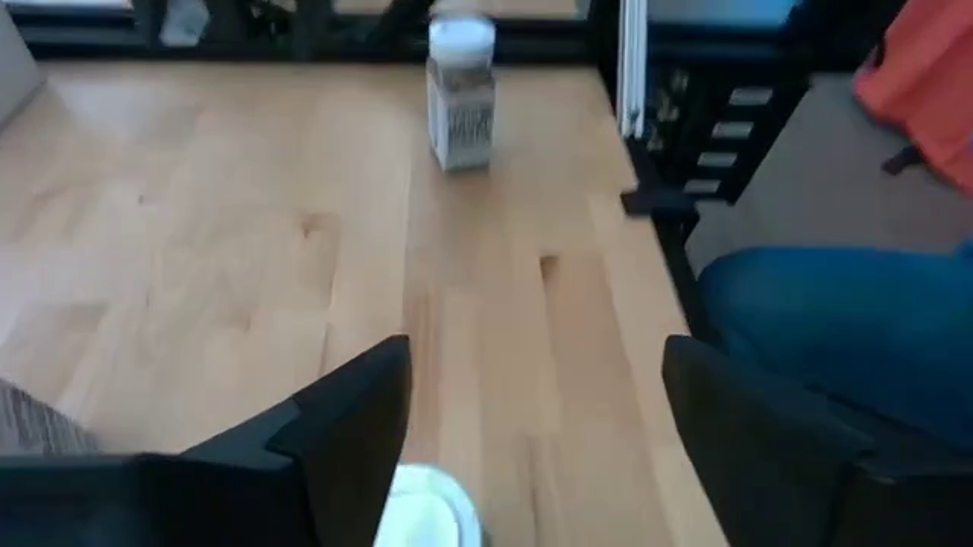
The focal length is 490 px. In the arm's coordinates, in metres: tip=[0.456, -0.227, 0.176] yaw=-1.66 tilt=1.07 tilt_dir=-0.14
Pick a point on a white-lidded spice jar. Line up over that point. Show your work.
White-lidded spice jar: pixel (461, 85)
Where the gripper would land: below the picture
Error right in the picture: about -0.024 m
Error up in the picture: about 0.270 m
Picture right, in the arm's axes = (cos(yaw), sin(yaw)) = (cos(-1.66), sin(-1.66)) = (-0.089, -0.996)
Picture up, in the arm's axes = (-sin(yaw), cos(yaw)) = (0.996, -0.089)
Move = error right * picture right + error up * picture up = -0.024 * (-0.089, -0.996) + 0.270 * (0.996, -0.089) = (0.271, 0.000) m
Goal = tip + move = (0.456, -0.227) + (0.271, 0.000) = (0.727, -0.227) m
Length of the move = sqrt(0.271^2 + 0.000^2) = 0.271 m
Lined up before moving (within 0.02 m)? 0.271 >= 0.02, so no
